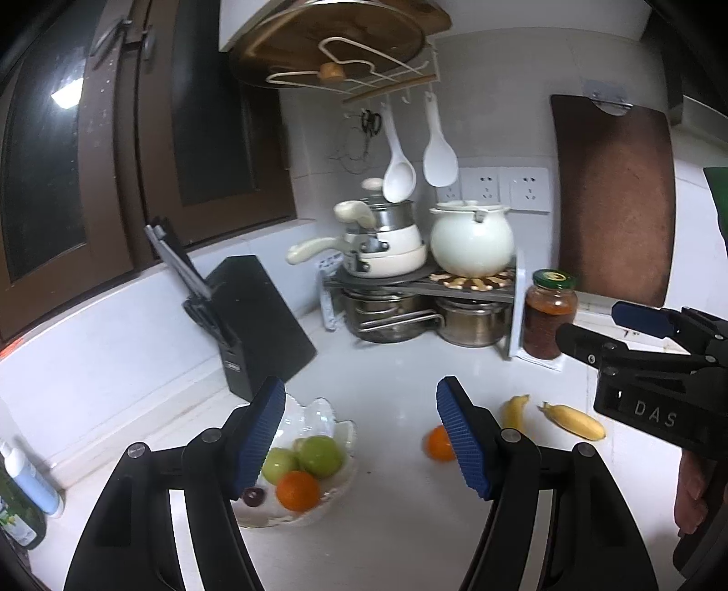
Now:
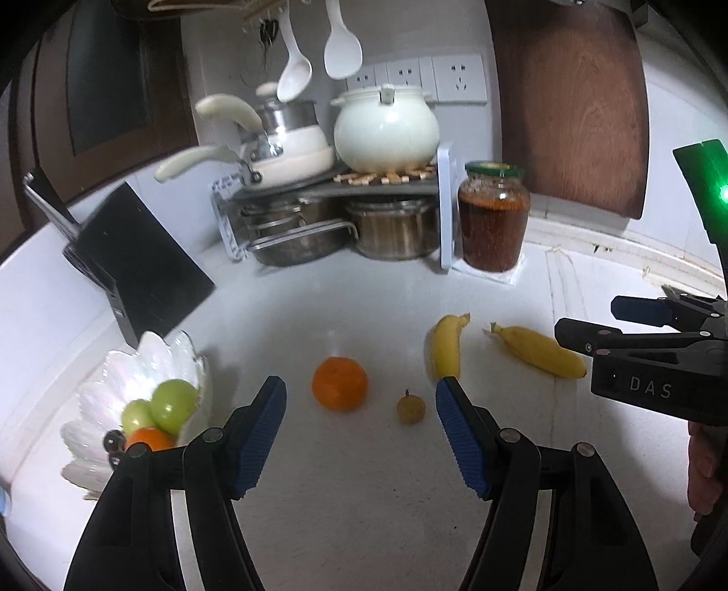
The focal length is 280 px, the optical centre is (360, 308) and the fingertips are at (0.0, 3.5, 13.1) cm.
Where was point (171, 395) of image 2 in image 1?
[321, 449]
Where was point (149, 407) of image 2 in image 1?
[295, 455]
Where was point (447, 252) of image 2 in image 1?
[514, 345]
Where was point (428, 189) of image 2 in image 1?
[506, 298]
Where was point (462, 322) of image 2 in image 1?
[523, 401]
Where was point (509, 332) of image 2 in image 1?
[557, 409]
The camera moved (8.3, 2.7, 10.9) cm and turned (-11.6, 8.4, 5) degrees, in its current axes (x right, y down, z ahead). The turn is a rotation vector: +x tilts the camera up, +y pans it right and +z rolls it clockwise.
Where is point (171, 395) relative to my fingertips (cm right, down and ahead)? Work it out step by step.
In image 1: (321, 449)
Lens distortion: too large to triangulate
Estimated depth ≈ 18.6 cm
Right of the camera ≈ -15.7 cm
Down from the camera ≈ 7.2 cm
Offset = (right, down, depth) - fingertips = (-15.7, 7.2, 18.6) - (0.0, 3.5, 13.1) = (-15.7, 3.7, 5.5) cm
Between the fingers? no
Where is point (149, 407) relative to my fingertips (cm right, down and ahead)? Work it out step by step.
In image 1: (295, 455)
Lens distortion: too large to triangulate
Estimated depth ≈ 19.0 cm
Right of the camera ≈ -19.3 cm
Down from the camera ≈ 9.0 cm
Offset = (right, down, depth) - fingertips = (-19.3, 9.0, 19.0) - (0.0, 3.5, 13.1) = (-19.3, 5.5, 5.9) cm
Between the fingers? no
